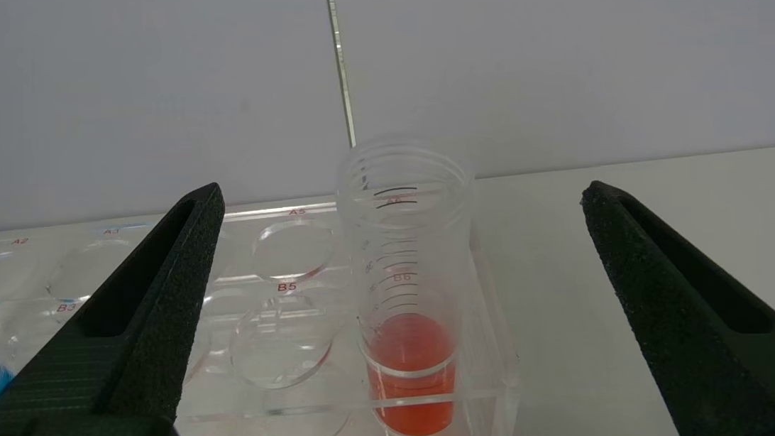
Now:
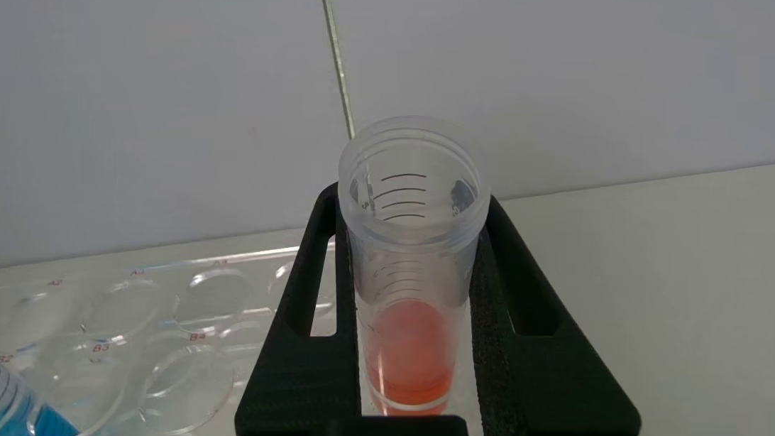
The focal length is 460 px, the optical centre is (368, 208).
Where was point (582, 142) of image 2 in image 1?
[582, 115]
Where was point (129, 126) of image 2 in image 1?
[104, 73]
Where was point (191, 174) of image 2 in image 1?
[171, 130]
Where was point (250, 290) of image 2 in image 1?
[232, 254]
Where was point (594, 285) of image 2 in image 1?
[587, 262]
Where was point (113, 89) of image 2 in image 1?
[86, 30]
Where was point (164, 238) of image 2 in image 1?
[140, 199]
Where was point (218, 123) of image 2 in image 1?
[202, 74]
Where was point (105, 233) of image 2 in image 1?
[76, 190]
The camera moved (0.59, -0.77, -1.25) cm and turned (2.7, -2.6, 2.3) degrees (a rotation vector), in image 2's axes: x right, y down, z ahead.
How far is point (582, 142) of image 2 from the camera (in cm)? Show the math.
In image 1: (582, 115)
Lens distortion: small
Corrected for the turn = (582, 115) rotated by (-2.7, 2.6, -2.3) degrees = (602, 127)
Disparity in x = 602 - 582 = 20 px
Pixels from centre = 602 - 368 = 234 px
Depth = (focal length * move right - pixels from centre * move ahead) / disparity = (460 * 0.59 - 234 * (-1.25)) / 20 = (271.4 - (-292.5)) / 20 = 563.9 / 20 = 28.2 cm
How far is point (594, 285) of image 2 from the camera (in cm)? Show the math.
In image 1: (587, 262)
Lens distortion: small
Corrected for the turn = (587, 262) rotated by (-2.7, 2.6, -2.3) degrees = (617, 276)
Disparity in x = 617 - 594 = 23 px
Pixels from centre = 617 - 368 = 249 px
Depth = (focal length * move right - pixels from centre * move ahead) / disparity = (460 * 0.59 - 249 * (-1.25)) / 23 = (271.4 - (-311.25)) / 23 = 582.65 / 23 = 25.3 cm
